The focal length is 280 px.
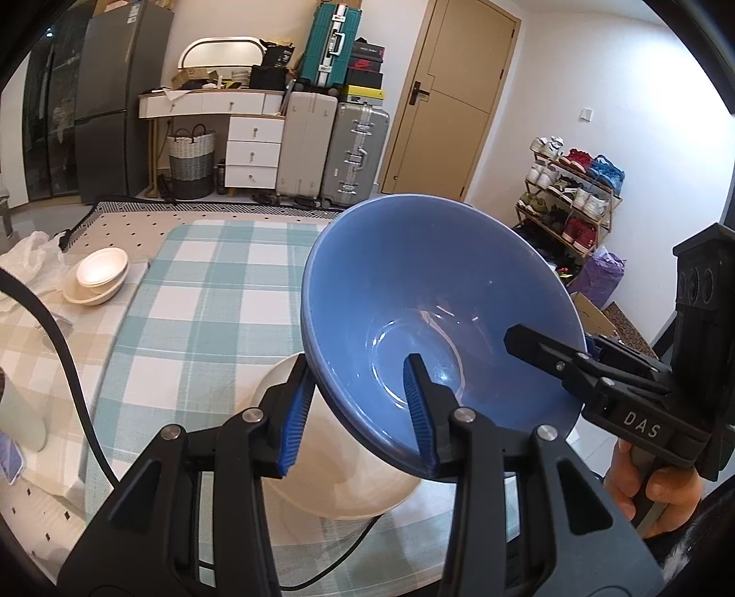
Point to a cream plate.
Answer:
[349, 464]

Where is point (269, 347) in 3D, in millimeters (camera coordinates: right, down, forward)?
(-157, 102, 463)

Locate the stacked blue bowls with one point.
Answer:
(441, 312)

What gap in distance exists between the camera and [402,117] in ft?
8.332

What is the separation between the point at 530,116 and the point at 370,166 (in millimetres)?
1891

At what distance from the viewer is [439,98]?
96.28 inches

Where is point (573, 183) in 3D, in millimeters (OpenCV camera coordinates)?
(1684, -831, 1655)

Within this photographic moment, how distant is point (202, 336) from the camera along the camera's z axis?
438 millimetres

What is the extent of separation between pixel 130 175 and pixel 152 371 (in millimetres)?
2315

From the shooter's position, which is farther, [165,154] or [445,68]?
[445,68]

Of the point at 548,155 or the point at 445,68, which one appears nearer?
the point at 548,155

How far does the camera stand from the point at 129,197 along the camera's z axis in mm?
1773

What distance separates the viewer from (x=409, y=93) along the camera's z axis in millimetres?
2373

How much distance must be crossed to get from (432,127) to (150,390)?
3217 mm

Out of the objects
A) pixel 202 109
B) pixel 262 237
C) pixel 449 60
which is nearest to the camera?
pixel 262 237

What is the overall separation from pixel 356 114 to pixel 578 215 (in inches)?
73.92

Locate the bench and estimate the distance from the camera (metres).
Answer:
(212, 285), 0.541 metres

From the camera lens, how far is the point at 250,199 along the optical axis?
7.296 feet

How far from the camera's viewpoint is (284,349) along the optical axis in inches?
18.45

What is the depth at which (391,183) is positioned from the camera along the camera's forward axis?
302.7 centimetres
